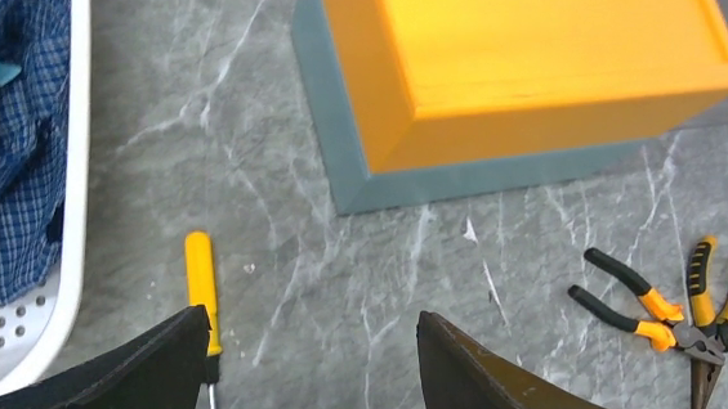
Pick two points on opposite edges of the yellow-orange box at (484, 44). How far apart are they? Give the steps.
Real span: about 23.9 cm
Edges: (339, 62), (720, 15)
Span in the image = sqrt((720 - 339)^2 + (62 - 15)^2) = 384 px
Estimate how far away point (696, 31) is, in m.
0.31
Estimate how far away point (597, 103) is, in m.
0.27
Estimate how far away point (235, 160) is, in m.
0.37
